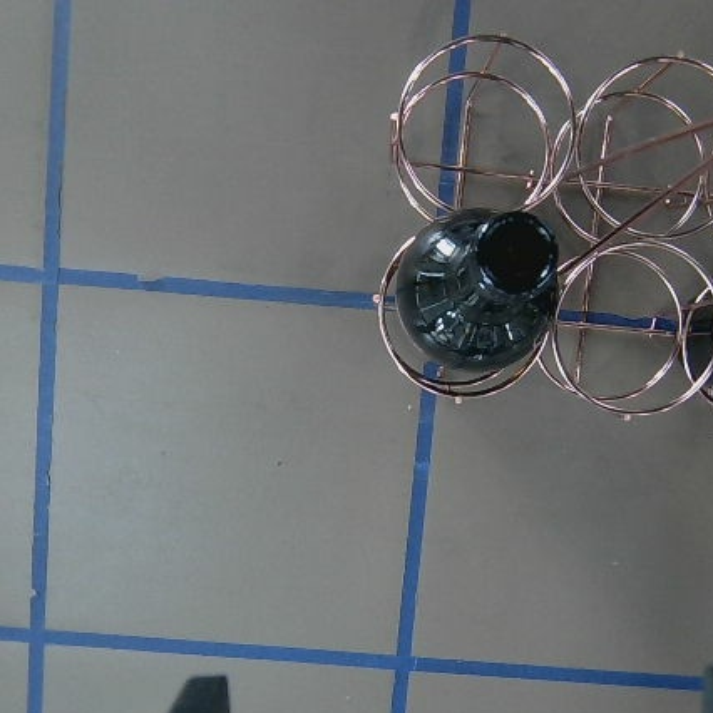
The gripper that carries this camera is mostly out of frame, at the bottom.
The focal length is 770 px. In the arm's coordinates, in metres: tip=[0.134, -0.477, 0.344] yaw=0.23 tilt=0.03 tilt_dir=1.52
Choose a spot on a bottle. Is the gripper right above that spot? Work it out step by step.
Bottle: pixel (476, 275)
Spot straight below the gripper: (420, 456)
Offset right in the image ~ 0.013 m
Offset up in the image ~ 0.094 m
Image right, in the arm's axes = (cos(yaw), sin(yaw)) = (cos(0.23), sin(0.23)) = (0.974, 0.228)
Image up, in the arm's axes = (-sin(yaw), cos(yaw)) = (-0.228, 0.974)
Move = offset right * image right + offset up * image up = 0.013 * (0.974, 0.228) + 0.094 * (-0.228, 0.974) = (-0.009, 0.095) m
Goal = tip + move = (0.134, -0.477) + (-0.009, 0.095) = (0.125, -0.382) m
Length of the move = sqrt((-0.009)**2 + 0.095**2) = 0.095 m
Lined up (within 0.02 m)? 0.095 >= 0.02, so no
